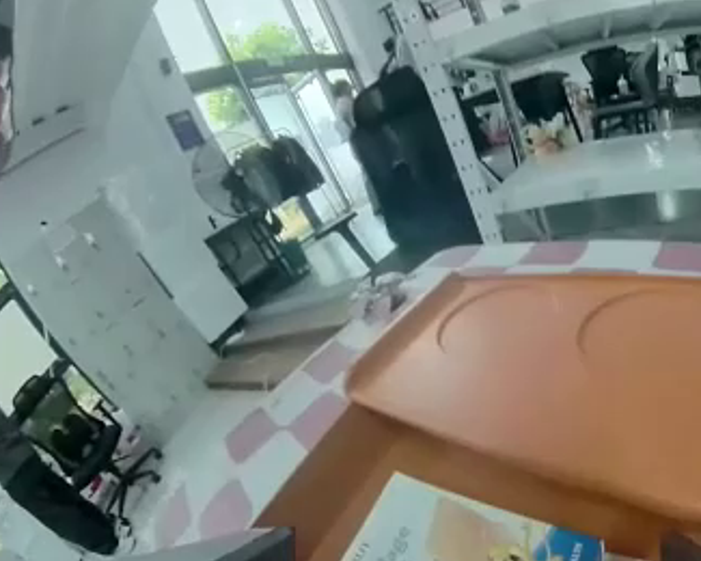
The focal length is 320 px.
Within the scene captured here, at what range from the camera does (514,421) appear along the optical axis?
0.398 feet

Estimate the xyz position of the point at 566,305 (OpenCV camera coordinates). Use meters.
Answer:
(0.128, 0.010, 0.169)

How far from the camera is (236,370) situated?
259.4cm

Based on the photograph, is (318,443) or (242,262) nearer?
(318,443)

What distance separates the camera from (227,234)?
363.0 cm

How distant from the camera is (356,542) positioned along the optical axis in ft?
0.510

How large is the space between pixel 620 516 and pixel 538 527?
4.6 centimetres

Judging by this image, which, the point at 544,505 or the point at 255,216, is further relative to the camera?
the point at 255,216

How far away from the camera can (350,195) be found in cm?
519.2

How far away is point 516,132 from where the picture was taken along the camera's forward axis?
3.629 feet

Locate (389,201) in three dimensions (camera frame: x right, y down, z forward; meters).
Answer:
(0.165, -0.361, 1.551)

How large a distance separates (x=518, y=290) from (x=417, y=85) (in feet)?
4.396

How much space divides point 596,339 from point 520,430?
6.8 centimetres

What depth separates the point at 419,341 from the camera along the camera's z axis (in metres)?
0.227

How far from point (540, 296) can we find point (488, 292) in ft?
0.155

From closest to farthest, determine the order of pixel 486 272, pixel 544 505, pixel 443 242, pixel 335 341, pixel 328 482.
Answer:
pixel 544 505, pixel 328 482, pixel 486 272, pixel 335 341, pixel 443 242

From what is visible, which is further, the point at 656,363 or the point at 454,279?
the point at 454,279

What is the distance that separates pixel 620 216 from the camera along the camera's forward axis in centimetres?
113.6

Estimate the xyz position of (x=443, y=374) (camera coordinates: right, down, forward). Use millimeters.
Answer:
(52, 54, 181)

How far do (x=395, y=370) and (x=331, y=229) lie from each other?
116.2 centimetres

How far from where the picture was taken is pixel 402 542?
0.460 feet

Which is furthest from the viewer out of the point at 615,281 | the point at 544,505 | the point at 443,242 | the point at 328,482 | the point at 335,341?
the point at 443,242

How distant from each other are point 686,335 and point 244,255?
386.1 cm
